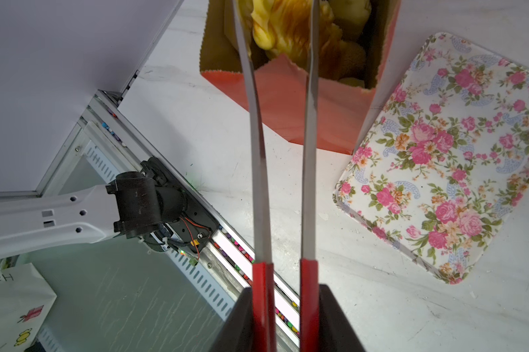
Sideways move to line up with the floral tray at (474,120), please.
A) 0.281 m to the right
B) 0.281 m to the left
A) 0.281 m to the right
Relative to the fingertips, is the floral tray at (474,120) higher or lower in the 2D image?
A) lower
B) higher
B) higher
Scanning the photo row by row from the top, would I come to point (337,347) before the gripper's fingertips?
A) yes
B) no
B) no
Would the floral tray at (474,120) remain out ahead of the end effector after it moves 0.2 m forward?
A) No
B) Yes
B) Yes
